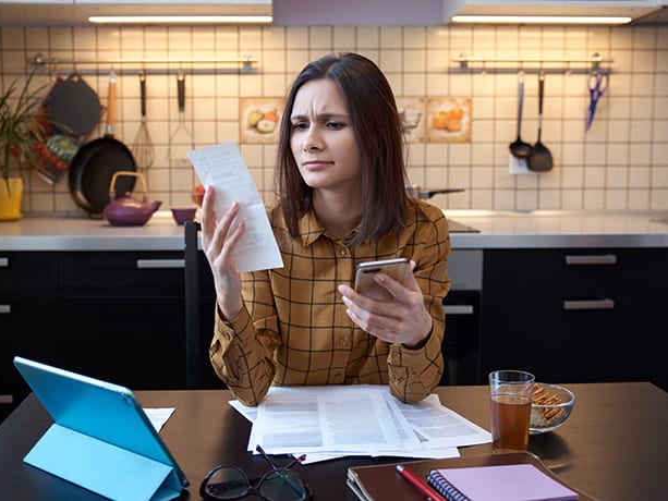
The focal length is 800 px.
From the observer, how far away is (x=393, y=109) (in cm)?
147

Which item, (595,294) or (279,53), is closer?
(595,294)

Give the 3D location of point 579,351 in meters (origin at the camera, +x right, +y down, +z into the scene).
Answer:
(0.78, 0.32, 2.57)

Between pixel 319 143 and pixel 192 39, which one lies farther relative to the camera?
pixel 192 39

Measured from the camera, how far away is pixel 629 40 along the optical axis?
9.96 ft

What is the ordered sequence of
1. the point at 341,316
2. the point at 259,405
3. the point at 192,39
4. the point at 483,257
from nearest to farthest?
the point at 259,405 → the point at 341,316 → the point at 483,257 → the point at 192,39

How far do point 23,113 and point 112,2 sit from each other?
1.94 feet

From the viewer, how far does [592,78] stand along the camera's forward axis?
3.04 m

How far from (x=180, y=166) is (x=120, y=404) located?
227cm

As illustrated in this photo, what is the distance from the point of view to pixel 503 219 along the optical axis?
2970 mm

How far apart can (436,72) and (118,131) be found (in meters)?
1.21

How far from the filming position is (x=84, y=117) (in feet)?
9.83

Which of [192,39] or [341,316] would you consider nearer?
[341,316]

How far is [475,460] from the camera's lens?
3.22 ft

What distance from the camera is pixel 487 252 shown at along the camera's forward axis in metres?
2.51

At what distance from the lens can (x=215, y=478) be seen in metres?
0.93

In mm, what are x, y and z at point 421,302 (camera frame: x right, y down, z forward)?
(124, 74, 1147)

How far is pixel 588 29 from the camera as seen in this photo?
3027mm

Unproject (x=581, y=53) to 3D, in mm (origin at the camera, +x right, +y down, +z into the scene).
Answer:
(934, -742, 3039)

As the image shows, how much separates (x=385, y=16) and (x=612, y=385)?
1.99 metres

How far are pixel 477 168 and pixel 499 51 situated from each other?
1.45 ft

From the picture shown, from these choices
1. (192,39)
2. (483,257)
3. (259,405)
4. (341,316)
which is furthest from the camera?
(192,39)

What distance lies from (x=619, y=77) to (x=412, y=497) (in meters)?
2.56
